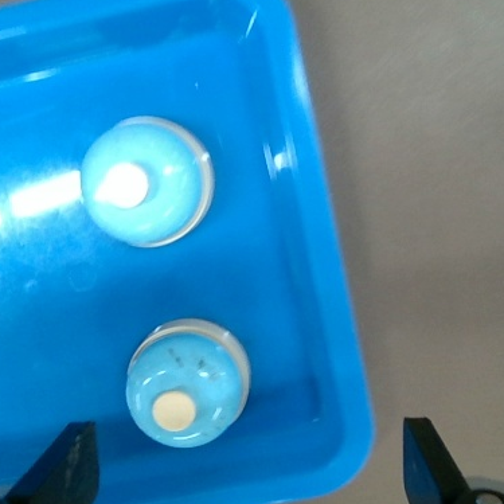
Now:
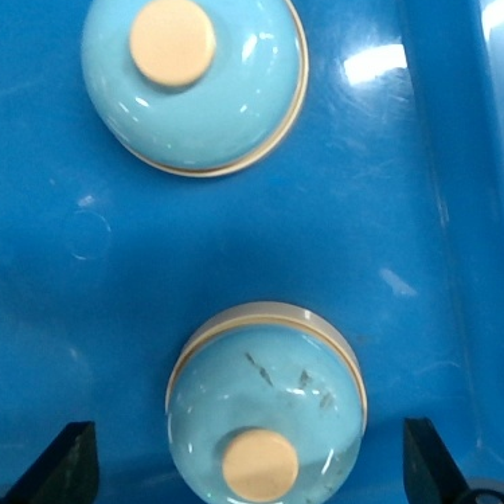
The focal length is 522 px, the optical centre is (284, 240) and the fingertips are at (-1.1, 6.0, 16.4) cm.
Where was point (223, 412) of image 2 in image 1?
[155, 382]
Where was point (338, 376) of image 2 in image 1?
[223, 362]
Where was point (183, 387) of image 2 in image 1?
[135, 369]
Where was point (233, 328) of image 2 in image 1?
[165, 335]
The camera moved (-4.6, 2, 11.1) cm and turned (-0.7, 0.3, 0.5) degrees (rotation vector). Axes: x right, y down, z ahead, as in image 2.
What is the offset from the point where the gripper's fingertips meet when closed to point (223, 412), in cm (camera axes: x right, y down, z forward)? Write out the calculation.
Same point in image 1: (155, 382)
Lens distortion: small
Without the rotation = (155, 382) rotated by (0.7, -0.3, -0.5) degrees = (154, 376)
Disparity in x = 154 - 223 = -69 px
Pixels from centre = 154 - 284 = -130 px
Depth = (focal length · move right - pixels from centre · move ahead) / disparity = (522 · (-4.6) - (-130) · 11.1) / (-69) = (-2401.2 - (-1443)) / (-69) = -958.2 / (-69) = 13.9 cm
Right of the camera = (x - centre x) · depth / focal length = (223 - 284) · 13.9 / 522 = -1.6 cm
Down from the camera = (y - centre y) · depth / focal length = (412 - 240) · 13.9 / 522 = 4.6 cm
Offset = (right, down, depth) - fingertips = (-1.6, 4.6, 13.9) - (-1.1, 6.0, 16.4) = (-0.5, -1.4, -2.5) cm
Would the fingertips close on that exact spot? maybe
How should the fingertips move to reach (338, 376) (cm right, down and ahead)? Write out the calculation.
Same point in image 1: (223, 362)
Lens distortion: small
Without the rotation = (223, 362) rotated by (0.7, -0.3, -0.5) degrees = (221, 356)
Disparity in x = 221 - 338 = -117 px
Pixels from centre = 221 - 284 = -63 px
Depth = (focal length · move right - pixels from centre · move ahead) / disparity = (522 · (-4.6) - (-63) · 11.1) / (-117) = (-2401.2 - (-699.3)) / (-117) = -1701.9 / (-117) = 14.5 cm
Right of the camera = (x - centre x) · depth / focal length = (338 - 284) · 14.5 / 522 = 1.5 cm
Down from the camera = (y - centre y) · depth / focal length = (376 - 240) · 14.5 / 522 = 3.8 cm
Offset = (right, down, depth) - fingertips = (1.5, 3.8, 14.5) - (-1.1, 6.0, 16.4) = (2.6, -2.2, -1.9) cm
Would the fingertips close on that exact spot? no
